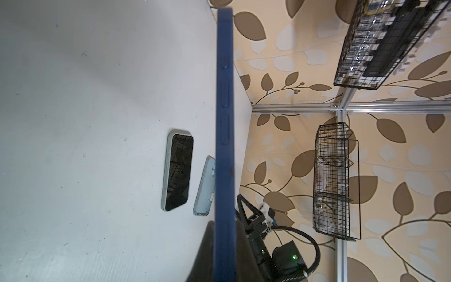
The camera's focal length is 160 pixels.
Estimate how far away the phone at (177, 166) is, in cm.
31.8
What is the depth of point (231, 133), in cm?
6.9
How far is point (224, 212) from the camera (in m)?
0.064
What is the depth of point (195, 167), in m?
0.406
